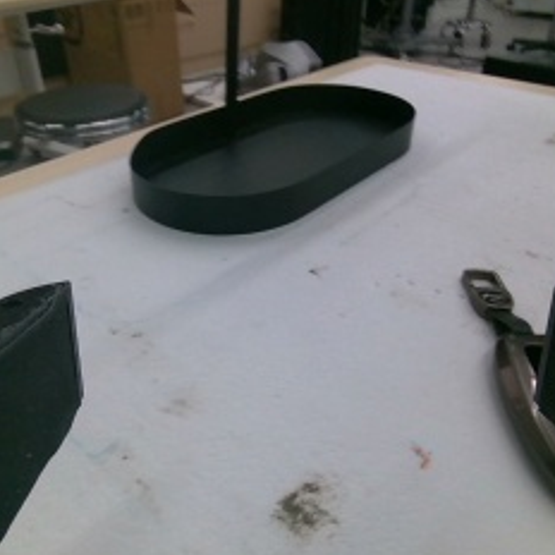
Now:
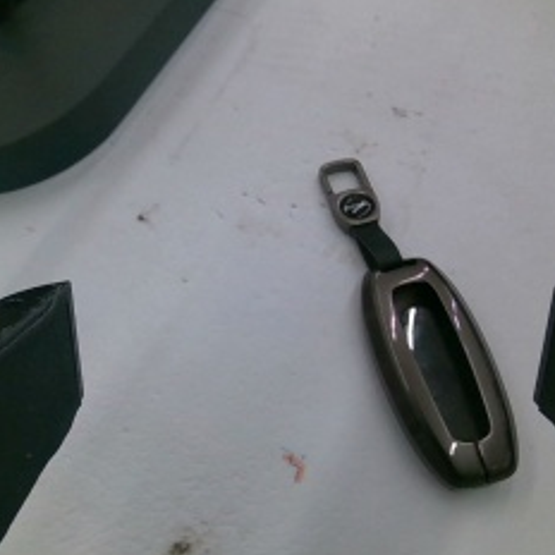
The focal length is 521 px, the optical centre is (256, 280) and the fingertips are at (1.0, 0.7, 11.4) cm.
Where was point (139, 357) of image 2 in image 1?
[297, 354]
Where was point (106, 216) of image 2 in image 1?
[285, 265]
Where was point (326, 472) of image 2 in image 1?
[449, 468]
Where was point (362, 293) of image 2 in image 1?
[494, 353]
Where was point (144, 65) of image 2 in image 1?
[333, 183]
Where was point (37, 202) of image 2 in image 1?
[232, 245]
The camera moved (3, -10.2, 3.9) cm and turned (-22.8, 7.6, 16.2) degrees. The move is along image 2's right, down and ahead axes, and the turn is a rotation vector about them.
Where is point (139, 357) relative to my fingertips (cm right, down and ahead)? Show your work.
Same point in image 1: (297, 354)
Lens distortion: small
With the camera's turn undone = (297, 354) rotated by (22.8, -7.6, -16.2) degrees = (217, 141)
Shift in y = 141 - 357 = -216 px
Pixels from centre = 141 - 280 = -139 px
Depth = (focal length * move down - pixels from centre * move ahead) / shift = (521 * (-10.2) - (-139) * 3.9) / (-216) = (-5314.2 - (-542.1)) / (-216) = -4772.1 / (-216) = 22.1 cm
Right of the camera = (x - centre x) * depth / focal length = (139 - 256) * 22.1 / 521 = -5.0 cm
Down from the camera = (y - centre y) * depth / focal length = (357 - 280) * 22.1 / 521 = 3.3 cm
Offset = (right, down, depth) - fingertips = (-5.0, 3.3, 22.1) - (1.0, 0.7, 11.4) = (-6.0, 2.6, 10.7) cm
Between the fingers? no
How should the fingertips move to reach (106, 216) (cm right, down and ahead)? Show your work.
Same point in image 1: (285, 265)
Lens distortion: small
With the camera's turn undone = (285, 265) rotated by (22.8, -7.6, -16.2) degrees = (178, 47)
Shift in y = 47 - 216 = -169 px
Pixels from centre = 47 - 280 = -233 px
Depth = (focal length * move down - pixels from centre * move ahead) / shift = (521 * (-10.2) - (-233) * 3.9) / (-169) = (-5314.2 - (-908.7)) / (-169) = -4405.5 / (-169) = 26.1 cm
Right of the camera = (x - centre x) * depth / focal length = (106 - 256) * 26.1 / 521 = -7.5 cm
Down from the camera = (y - centre y) * depth / focal length = (216 - 280) * 26.1 / 521 = -3.2 cm
Offset = (right, down, depth) - fingertips = (-7.5, -3.2, 26.1) - (1.0, 0.7, 11.4) = (-8.5, -3.9, 14.7) cm
Between the fingers? no
